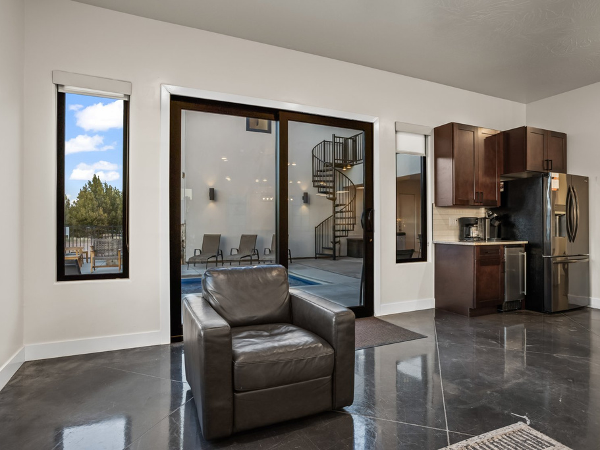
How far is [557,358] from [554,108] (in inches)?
163

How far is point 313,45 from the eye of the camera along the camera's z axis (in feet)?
13.3

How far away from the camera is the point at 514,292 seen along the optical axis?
15.7ft

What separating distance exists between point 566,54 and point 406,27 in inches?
81.0

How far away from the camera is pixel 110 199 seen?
3.41 meters

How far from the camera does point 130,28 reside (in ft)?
11.3

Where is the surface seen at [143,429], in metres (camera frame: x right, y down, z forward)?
(-0.86, 1.13, 2.00)

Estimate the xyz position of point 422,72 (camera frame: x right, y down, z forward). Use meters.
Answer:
(1.60, -2.00, 4.75)

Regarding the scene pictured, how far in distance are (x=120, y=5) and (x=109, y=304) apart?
270 centimetres

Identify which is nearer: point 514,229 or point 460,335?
point 460,335

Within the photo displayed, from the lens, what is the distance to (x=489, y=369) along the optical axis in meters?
2.85

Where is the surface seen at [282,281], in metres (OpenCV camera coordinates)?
(-0.13, 0.42, 2.75)

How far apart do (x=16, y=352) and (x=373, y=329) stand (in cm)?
321

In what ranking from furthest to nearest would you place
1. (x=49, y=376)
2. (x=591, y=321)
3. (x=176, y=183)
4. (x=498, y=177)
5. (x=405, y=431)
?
(x=498, y=177), (x=591, y=321), (x=176, y=183), (x=49, y=376), (x=405, y=431)

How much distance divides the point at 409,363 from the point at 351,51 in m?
3.37

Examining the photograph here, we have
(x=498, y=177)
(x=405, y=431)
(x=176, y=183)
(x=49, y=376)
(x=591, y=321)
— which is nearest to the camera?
(x=405, y=431)

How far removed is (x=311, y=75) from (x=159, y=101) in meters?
1.77

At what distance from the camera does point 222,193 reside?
3.96m

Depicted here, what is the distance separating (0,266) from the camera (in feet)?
8.40

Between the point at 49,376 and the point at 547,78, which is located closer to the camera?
the point at 49,376

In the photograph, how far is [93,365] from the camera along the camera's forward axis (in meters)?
2.94

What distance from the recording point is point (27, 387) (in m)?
2.52
